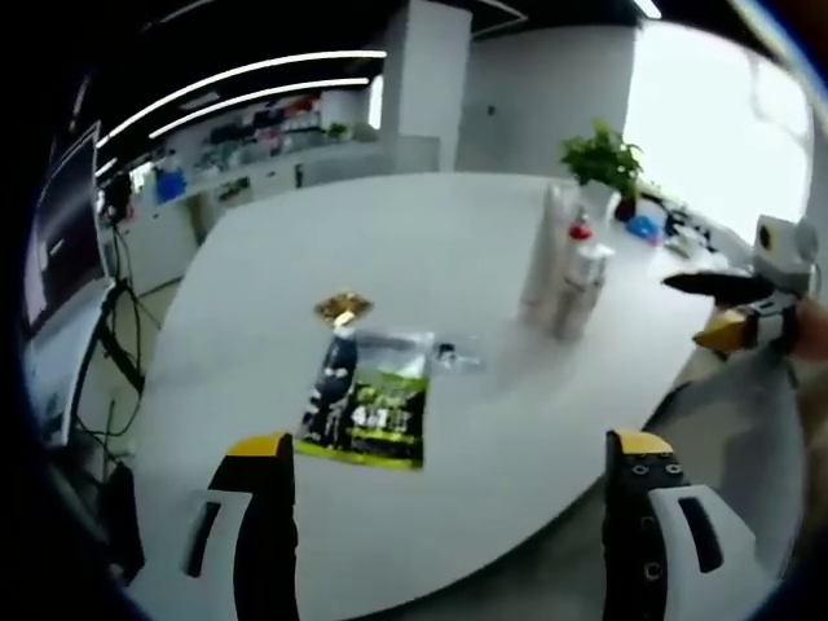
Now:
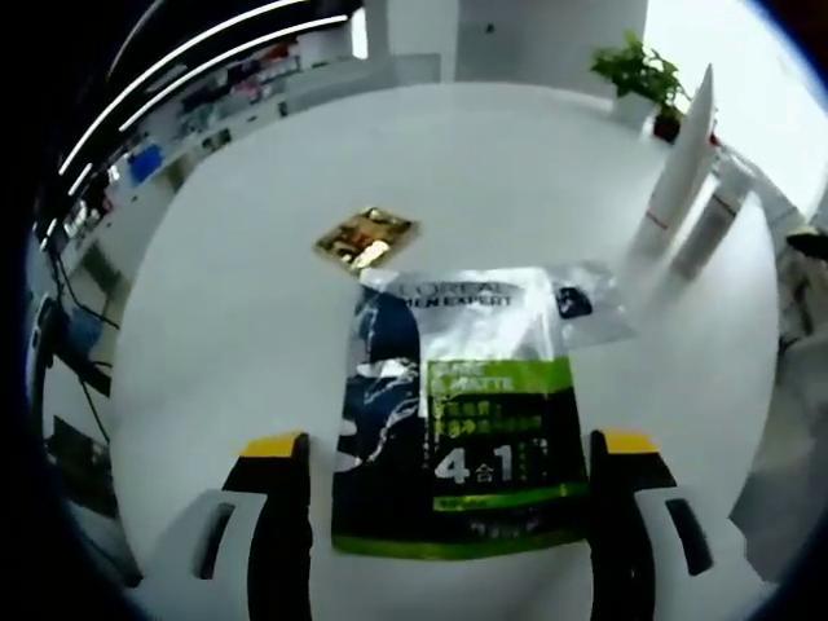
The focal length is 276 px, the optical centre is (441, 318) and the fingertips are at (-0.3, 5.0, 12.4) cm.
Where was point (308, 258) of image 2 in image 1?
[307, 316]
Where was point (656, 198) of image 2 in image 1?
[525, 285]
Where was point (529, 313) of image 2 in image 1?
[415, 355]
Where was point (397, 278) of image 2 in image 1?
[354, 332]
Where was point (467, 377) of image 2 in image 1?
[375, 379]
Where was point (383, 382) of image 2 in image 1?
[336, 376]
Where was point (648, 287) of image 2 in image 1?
[512, 345]
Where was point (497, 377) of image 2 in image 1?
[390, 382]
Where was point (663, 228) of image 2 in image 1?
[532, 306]
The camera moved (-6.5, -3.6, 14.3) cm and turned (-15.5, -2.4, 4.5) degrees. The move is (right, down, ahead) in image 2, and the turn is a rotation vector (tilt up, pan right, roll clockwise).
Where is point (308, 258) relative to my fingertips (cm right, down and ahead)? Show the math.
Match in image 1: (307, 316)
Lens distortion: too large to triangulate
Estimated depth ≈ 18.8 cm
Right of the camera ≈ -10.0 cm
Down from the camera ≈ -4.6 cm
Offset = (right, down, depth) − fingertips = (-10.0, -4.6, 18.8) − (-0.3, 5.0, 12.4) = (-9.7, -9.6, 6.4) cm
Would the fingertips close on that exact spot? no
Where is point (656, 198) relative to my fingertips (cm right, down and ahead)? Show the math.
Match in image 1: (525, 285)
Lens distortion: too large to triangulate
Estimated depth ≈ 15.5 cm
Right of the camera ≈ 17.4 cm
Down from the camera ≈ -9.7 cm
Offset = (right, down, depth) − fingertips = (17.4, -9.7, 15.5) − (-0.3, 5.0, 12.4) = (17.7, -14.7, 3.1) cm
Would the fingertips close on that exact spot? no
